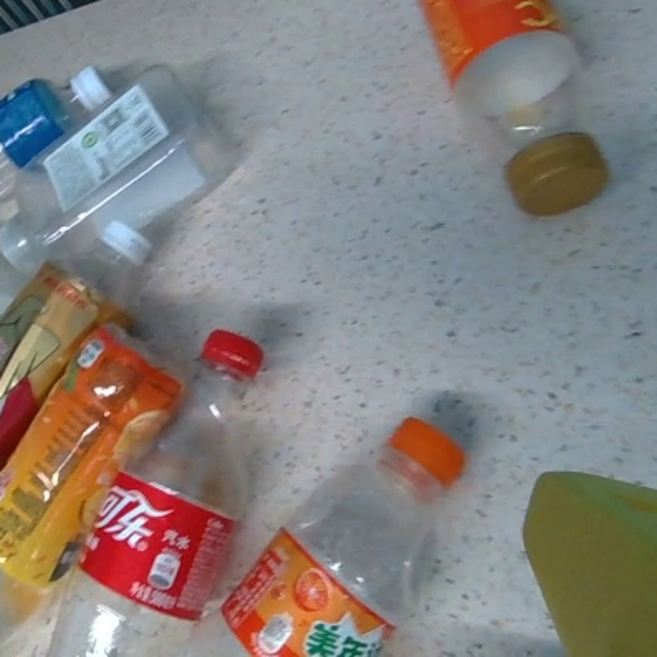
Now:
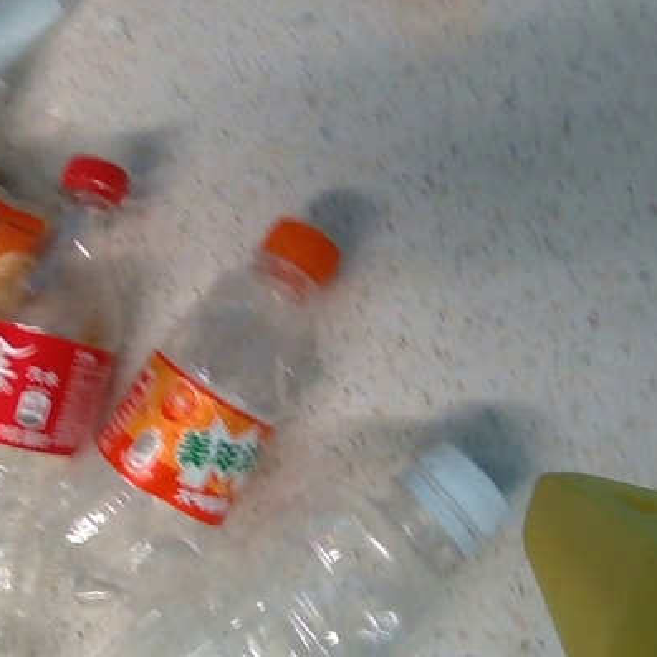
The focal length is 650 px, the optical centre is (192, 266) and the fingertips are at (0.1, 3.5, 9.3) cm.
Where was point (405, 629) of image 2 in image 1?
out of view
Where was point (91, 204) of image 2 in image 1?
[227, 374]
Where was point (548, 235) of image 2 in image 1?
out of view
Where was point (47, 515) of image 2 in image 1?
out of view
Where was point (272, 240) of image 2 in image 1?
[400, 439]
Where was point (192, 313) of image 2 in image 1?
[318, 496]
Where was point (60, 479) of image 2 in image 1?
[182, 644]
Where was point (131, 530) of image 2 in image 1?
out of view
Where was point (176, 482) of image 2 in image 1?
out of view
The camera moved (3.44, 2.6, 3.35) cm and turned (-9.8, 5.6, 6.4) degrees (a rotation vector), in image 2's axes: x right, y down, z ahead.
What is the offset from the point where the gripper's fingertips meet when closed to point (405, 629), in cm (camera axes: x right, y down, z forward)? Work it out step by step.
Match in image 1: out of view, so can't triangulate
Depth ≈ 22.1 cm
Right of the camera ≈ 7.3 cm
Down from the camera ≈ 12.5 cm
Offset = (right, down, depth) - fingertips = (7.3, 12.5, 22.1) - (0.1, 3.5, 9.3) = (7.2, 9.0, 12.8) cm
Between the fingers? no
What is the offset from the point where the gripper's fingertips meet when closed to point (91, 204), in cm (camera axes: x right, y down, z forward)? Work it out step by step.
Match in image 1: (227, 374)
Lens distortion: small
Without the rotation = (227, 374) rotated by (9.8, -5.6, -6.4) degrees = (169, 261)
Parallax in x = 169 - 91 = 78 px
Pixels from centre = 169 - 192 = -23 px
Depth = (focal length × move right - pixels from centre × move ahead) / parallax = (650 × 3.44 - (-23) × 3.35) / 78 = (2236 - (-77.05)) / 78 = 2313.05 / 78 = 29.7 cm
Right of the camera = (x - centre x) × depth / focal length = (91 - 192) × 29.7 / 650 = -4.6 cm
Down from the camera = (y - centre y) × depth / focal length = (204 - 266) × 29.7 / 650 = -2.8 cm
Offset = (right, down, depth) - fingertips = (-4.6, -2.8, 29.7) - (0.1, 3.5, 9.3) = (-4.7, -6.3, 20.4) cm
Between the fingers? no
